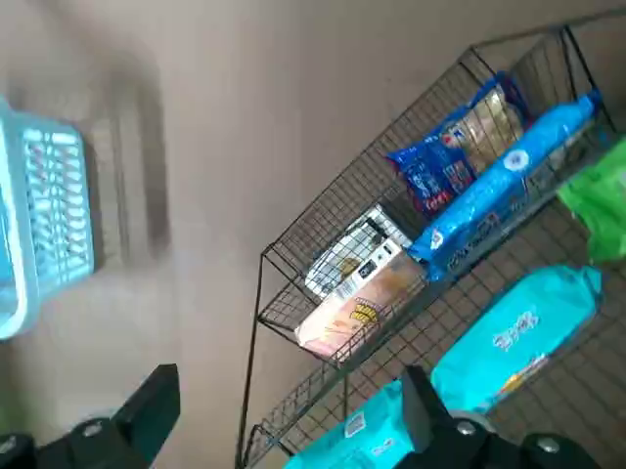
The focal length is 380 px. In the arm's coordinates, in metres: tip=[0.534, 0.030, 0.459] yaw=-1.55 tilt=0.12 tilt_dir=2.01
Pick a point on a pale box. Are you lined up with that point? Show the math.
Pale box: pixel (358, 293)
Spot straight below the gripper: (340, 224)
Offset right in the picture ≈ 0.028 m
Offset up in the picture ≈ -0.049 m
Picture right, in the arm's axes = (cos(yaw), sin(yaw)) = (cos(-1.55), sin(-1.55)) = (0.021, -1.000)
Picture up, in the arm's axes = (-sin(yaw), cos(yaw)) = (1.000, 0.021)
Move = offset right × picture right + offset up × picture up = 0.028 × (0.021, -1.000) + (-0.049) × (1.000, 0.021) = (-0.048, -0.029) m
Goal = tip + move = (0.534, 0.030) + (-0.048, -0.029) = (0.486, 0.001) m
Distance to move = √((-0.048)² + (-0.029)²) = 0.056 m
Lined up (within 0.02 m)? 0.056 ≥ 0.02, so no
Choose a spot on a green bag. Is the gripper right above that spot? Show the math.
Green bag: pixel (596, 195)
Spot straight below the gripper: (340, 224)
Offset right in the picture ≈ 0.149 m
Offset up in the picture ≈ 0.067 m
Picture right, in the arm's axes = (cos(yaw), sin(yaw)) = (cos(-1.55), sin(-1.55)) = (0.021, -1.000)
Picture up, in the arm's axes = (-sin(yaw), cos(yaw)) = (1.000, 0.021)
Move = offset right × picture right + offset up × picture up = 0.149 × (0.021, -1.000) + 0.067 × (1.000, 0.021) = (0.070, -0.148) m
Goal = tip + move = (0.534, 0.030) + (0.070, -0.148) = (0.604, -0.118) m
Distance to move = √(0.070² + (-0.148)²) = 0.164 m
Lined up (within 0.02 m)? 0.164 ≥ 0.02, so no
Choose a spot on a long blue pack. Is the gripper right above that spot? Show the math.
Long blue pack: pixel (510, 171)
Spot straight below the gripper: (340, 224)
Offset right in the picture ≈ 0.175 m
Offset up in the picture ≈ 0.081 m
Picture right, in the arm's axes = (cos(yaw), sin(yaw)) = (cos(-1.55), sin(-1.55)) = (0.021, -1.000)
Picture up, in the arm's axes = (-sin(yaw), cos(yaw)) = (1.000, 0.021)
Move = offset right × picture right + offset up × picture up = 0.175 × (0.021, -1.000) + 0.081 × (1.000, 0.021) = (0.085, -0.173) m
Goal = tip + move = (0.534, 0.030) + (0.085, -0.173) = (0.619, -0.143) m
Distance to move = √(0.085² + (-0.173)²) = 0.193 m
Lined up (within 0.02 m)? 0.193 ≥ 0.02, so no
